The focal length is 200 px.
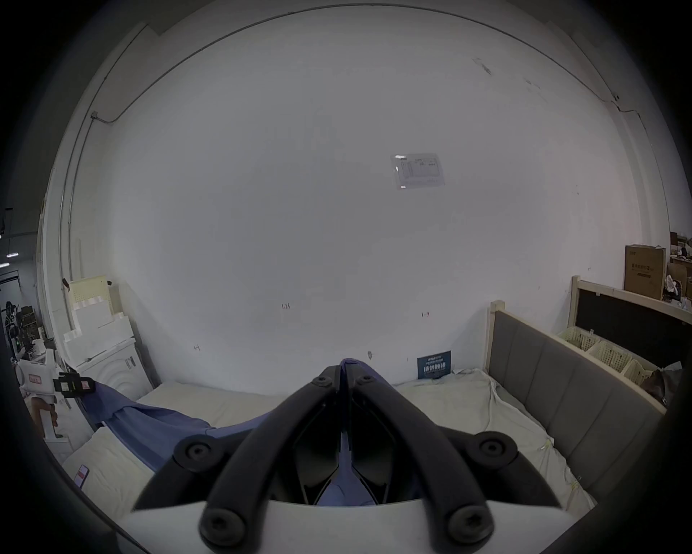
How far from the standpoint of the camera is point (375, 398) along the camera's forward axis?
0.071 meters

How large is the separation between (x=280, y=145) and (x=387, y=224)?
2.018 ft

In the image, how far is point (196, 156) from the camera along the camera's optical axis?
0.805 meters

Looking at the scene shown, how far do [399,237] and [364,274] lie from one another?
0.703ft

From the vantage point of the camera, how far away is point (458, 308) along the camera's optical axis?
859mm

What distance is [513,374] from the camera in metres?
0.567

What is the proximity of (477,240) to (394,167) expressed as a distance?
502 mm

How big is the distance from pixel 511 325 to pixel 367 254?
67.4cm

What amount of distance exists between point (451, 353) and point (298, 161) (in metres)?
1.158

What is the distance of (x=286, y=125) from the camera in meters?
0.775

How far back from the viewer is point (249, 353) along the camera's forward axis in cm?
93.1

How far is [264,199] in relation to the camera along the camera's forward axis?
2.722 feet

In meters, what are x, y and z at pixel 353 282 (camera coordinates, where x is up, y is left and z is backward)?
(-0.020, -0.029, -0.863)

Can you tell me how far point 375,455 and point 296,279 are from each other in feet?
2.758

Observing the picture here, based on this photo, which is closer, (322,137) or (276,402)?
(322,137)

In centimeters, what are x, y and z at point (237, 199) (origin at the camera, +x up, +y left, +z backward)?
(36.6, 51.2, -83.3)

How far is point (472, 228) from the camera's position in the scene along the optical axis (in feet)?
2.649

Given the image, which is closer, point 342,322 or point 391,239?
point 391,239

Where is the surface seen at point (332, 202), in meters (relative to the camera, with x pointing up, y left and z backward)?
(0.313, 0.059, -0.822)

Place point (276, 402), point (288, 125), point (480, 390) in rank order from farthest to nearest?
point (276, 402)
point (288, 125)
point (480, 390)

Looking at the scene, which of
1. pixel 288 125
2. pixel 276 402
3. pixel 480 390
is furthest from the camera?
pixel 276 402

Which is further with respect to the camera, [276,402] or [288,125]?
[276,402]

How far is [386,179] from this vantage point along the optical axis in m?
0.799
